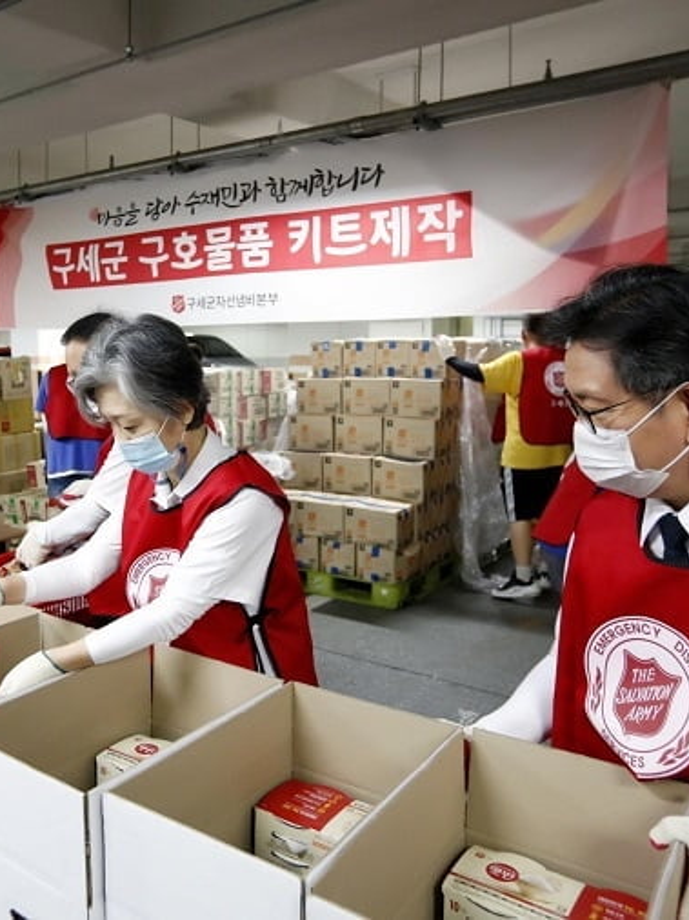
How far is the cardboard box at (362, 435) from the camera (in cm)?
507.0
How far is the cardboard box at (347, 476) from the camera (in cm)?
503.5
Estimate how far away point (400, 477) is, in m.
4.82
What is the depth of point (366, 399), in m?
5.03
